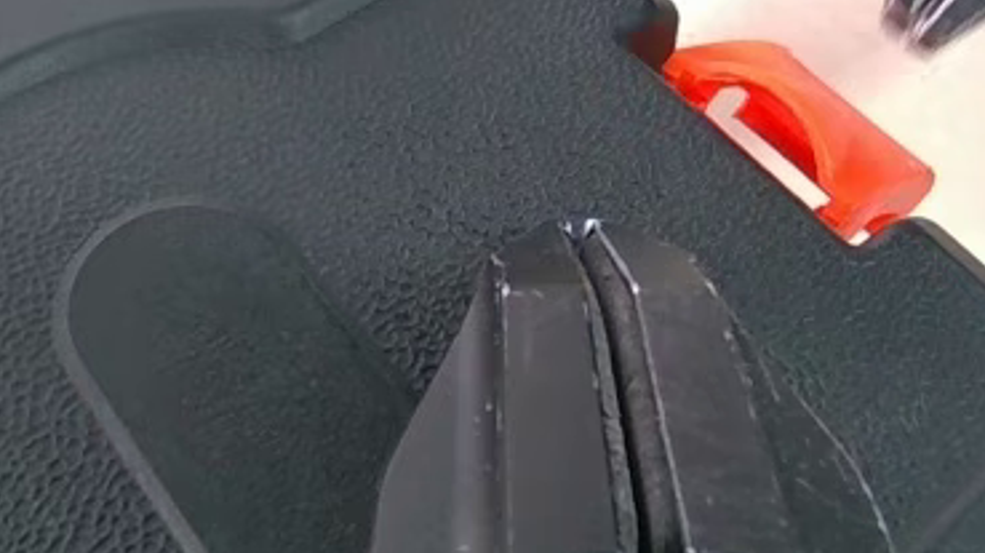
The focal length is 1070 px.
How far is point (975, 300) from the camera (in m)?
0.111
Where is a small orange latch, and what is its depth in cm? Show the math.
Position in the image: (876, 182)
Opposite edges: (697, 47), (900, 215)
Size in the image = √((900 − 697)² + (215 − 47)²) = 264 px
Real size ≈ 3.1 cm
Depth = focal length × real size ÷ size in the image = 1070 × 3.1 ÷ 264 = 12.6 cm
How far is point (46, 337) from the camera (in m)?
0.098
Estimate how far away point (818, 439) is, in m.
0.069
